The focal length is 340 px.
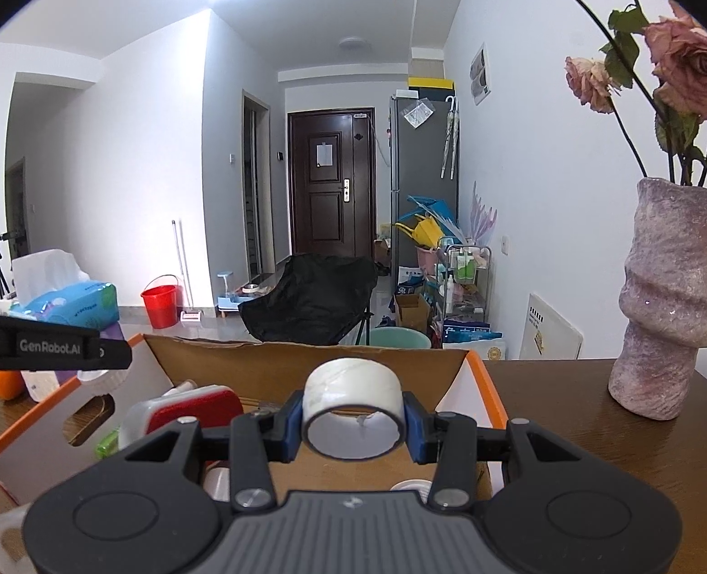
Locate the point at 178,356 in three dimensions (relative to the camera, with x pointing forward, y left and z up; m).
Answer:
(0.308, 0.180, -0.068)

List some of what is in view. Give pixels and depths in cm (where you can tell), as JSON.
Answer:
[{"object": "tape roll", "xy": [353, 402], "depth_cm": 11.1}, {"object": "mottled pink-mauve vase", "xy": [665, 301]}]

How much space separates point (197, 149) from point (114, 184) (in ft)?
3.184

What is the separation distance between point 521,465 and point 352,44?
4161mm

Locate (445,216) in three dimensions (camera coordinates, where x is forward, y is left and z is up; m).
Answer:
(2.369, -0.667, 0.520)

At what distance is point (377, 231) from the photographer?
4579 mm

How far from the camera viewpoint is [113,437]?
20.8 centimetres

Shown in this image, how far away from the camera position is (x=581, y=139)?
0.783 m

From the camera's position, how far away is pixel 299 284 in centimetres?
165.6

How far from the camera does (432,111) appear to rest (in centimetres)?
252.8

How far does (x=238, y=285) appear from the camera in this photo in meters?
3.151

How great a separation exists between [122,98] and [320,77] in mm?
2622

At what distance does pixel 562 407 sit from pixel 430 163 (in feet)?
8.824

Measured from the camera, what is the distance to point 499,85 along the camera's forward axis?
4.713 ft

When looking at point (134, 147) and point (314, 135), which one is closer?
point (134, 147)

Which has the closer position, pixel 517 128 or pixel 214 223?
pixel 517 128

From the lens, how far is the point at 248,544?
3.9 cm

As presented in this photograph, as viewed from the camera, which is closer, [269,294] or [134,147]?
[269,294]
